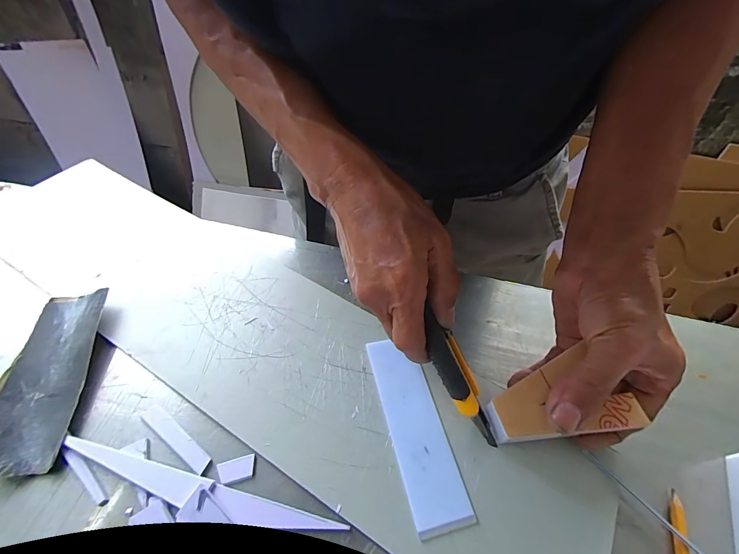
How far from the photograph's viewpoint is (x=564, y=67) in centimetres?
25.7

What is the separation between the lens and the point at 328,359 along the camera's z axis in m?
0.294

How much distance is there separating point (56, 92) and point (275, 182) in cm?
69.5

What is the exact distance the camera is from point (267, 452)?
0.817 ft

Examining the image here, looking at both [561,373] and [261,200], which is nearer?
[561,373]

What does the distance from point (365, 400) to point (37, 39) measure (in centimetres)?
142.0

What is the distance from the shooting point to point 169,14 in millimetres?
840

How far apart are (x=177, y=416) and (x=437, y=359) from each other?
0.191m

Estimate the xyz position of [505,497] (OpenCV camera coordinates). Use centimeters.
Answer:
(9.0, 14.7, 24.1)

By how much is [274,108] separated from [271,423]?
0.228 metres

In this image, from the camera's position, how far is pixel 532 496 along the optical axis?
24.3 centimetres

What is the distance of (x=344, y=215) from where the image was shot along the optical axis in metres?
0.249

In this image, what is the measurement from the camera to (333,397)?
0.905 ft

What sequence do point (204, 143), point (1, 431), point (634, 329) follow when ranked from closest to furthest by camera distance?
point (634, 329) → point (1, 431) → point (204, 143)

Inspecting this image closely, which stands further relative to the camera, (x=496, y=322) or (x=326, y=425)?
(x=496, y=322)

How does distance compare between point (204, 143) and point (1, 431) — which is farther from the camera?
point (204, 143)

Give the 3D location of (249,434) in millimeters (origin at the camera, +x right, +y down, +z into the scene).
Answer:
(-84, 111, 255)

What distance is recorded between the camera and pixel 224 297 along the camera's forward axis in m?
0.324

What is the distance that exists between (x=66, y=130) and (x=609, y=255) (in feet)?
4.817

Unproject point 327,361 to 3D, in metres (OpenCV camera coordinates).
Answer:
(-0.034, 0.068, 0.293)

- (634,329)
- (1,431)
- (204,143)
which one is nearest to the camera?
(634,329)

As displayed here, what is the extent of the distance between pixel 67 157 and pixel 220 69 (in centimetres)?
123.2

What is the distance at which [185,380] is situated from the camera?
275 millimetres
